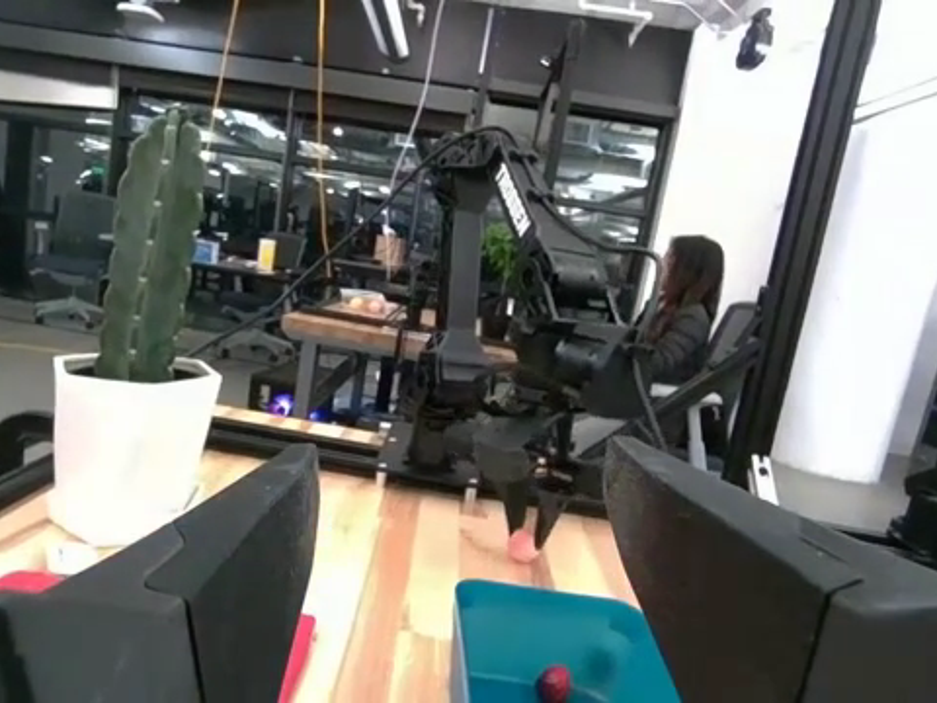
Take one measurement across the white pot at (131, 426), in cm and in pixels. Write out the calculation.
Physical size ≈ 11.9 cm
Edge pixels: (53, 448), (201, 454)
Size in the image = √((201 − 53)² + (454 − 448)²) = 148 px
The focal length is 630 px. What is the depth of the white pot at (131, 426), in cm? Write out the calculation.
Distance = focal length × physical size / size in the image = 630 × 11.9 / 148 = 50.7 cm
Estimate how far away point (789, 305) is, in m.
0.701
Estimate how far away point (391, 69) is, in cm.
472.9
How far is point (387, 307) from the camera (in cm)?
235.6
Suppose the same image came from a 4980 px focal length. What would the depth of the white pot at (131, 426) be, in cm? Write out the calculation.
Distance = focal length × physical size / size in the image = 4980 × 11.9 / 148 = 400.4 cm
